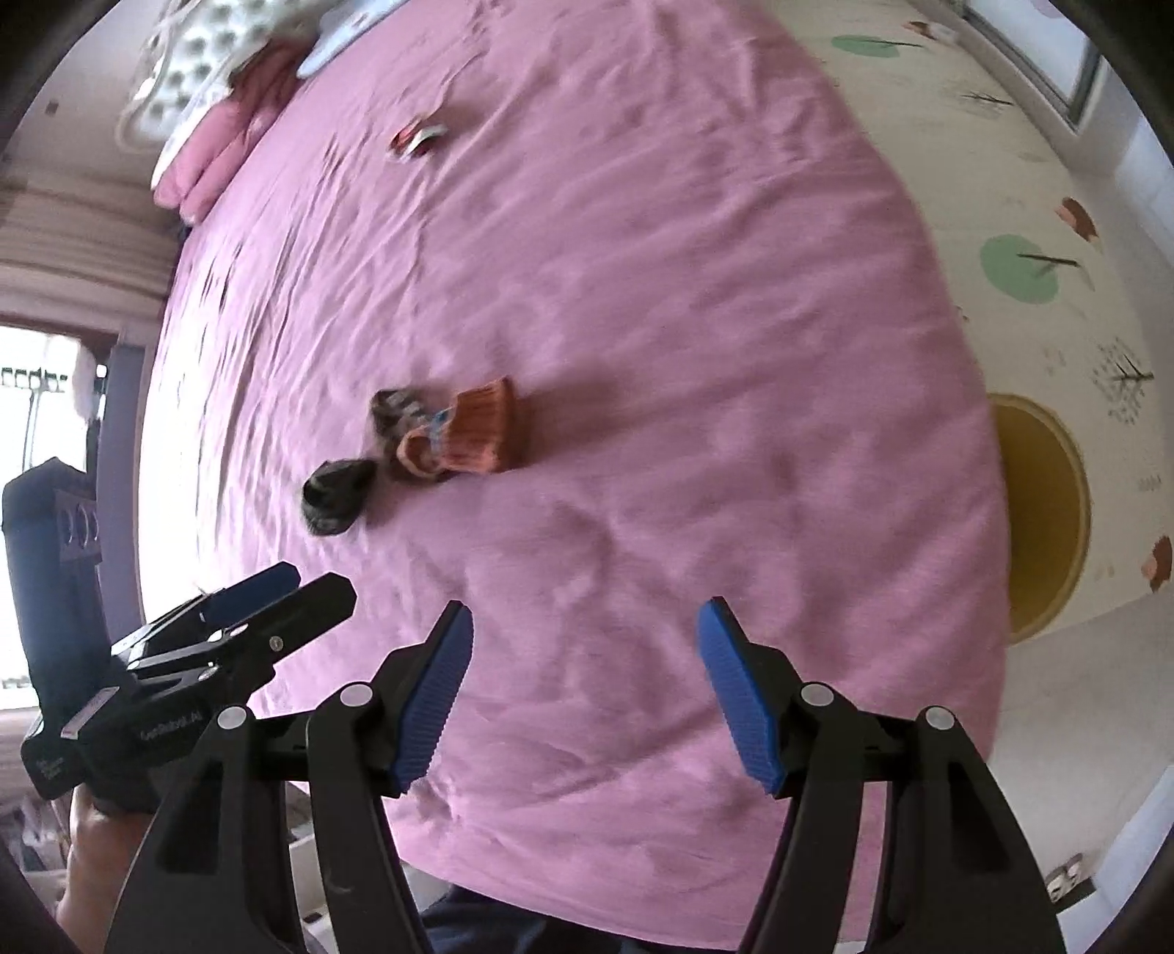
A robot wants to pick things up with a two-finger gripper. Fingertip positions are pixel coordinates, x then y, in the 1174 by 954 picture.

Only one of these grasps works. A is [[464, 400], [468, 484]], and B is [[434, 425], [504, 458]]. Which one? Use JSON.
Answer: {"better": "A", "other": "finger_hits_object"}

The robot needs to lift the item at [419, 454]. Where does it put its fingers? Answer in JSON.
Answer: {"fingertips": [[467, 376], [479, 507]]}

